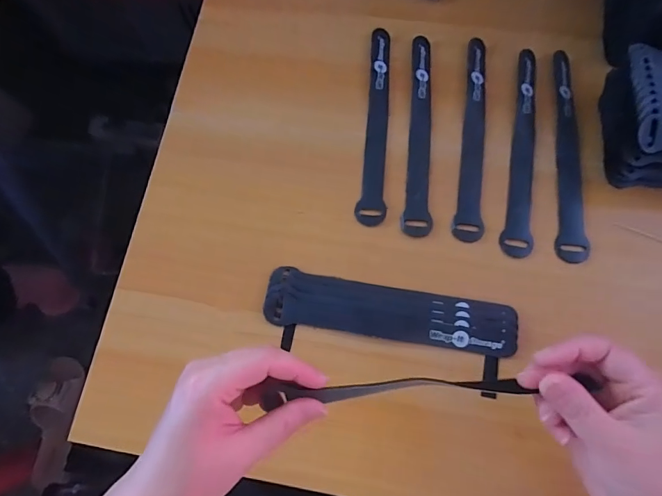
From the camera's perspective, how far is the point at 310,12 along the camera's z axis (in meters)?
0.441

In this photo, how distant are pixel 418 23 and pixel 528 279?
28.2 cm

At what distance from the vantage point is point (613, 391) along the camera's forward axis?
0.238m

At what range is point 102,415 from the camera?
0.355 m

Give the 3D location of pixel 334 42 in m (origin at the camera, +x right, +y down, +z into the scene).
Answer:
(0.004, -0.209, 0.425)

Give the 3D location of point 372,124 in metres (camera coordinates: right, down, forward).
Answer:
(0.040, -0.117, 0.396)

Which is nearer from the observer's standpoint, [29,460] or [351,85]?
[351,85]

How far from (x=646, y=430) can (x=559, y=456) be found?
0.291 feet

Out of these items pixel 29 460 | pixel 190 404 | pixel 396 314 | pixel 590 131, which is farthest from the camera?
pixel 29 460

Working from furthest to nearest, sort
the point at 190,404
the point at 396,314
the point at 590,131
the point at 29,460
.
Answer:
1. the point at 29,460
2. the point at 590,131
3. the point at 396,314
4. the point at 190,404

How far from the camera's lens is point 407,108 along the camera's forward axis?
1.300 feet

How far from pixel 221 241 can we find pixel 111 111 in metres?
0.821

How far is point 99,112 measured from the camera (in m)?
1.014

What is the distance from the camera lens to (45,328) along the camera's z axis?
2.579 feet

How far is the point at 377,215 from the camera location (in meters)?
0.367

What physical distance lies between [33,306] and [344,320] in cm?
68.7

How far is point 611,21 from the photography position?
15.84 inches

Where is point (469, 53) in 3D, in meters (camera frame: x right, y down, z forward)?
(0.138, -0.193, 0.412)

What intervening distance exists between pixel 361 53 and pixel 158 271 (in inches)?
11.37

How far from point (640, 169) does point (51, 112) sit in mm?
1079

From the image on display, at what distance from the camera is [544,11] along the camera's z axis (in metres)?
0.433

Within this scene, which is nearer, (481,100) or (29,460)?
(481,100)
